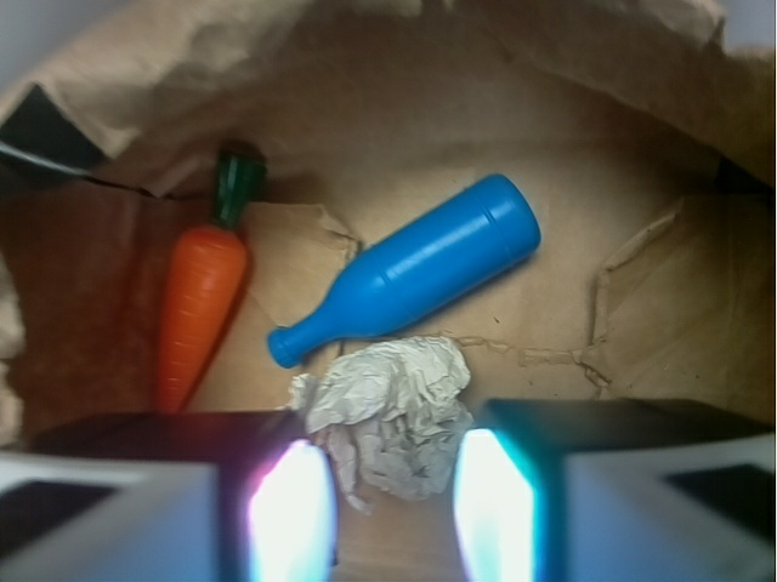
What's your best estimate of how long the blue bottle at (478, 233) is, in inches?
4.3 inches.

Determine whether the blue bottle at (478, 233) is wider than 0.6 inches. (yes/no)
Yes.

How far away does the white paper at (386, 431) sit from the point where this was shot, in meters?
0.137 meters.

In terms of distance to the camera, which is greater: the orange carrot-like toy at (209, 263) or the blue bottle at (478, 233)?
The orange carrot-like toy.

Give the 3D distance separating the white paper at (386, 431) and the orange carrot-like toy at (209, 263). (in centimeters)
9.8 centimeters.

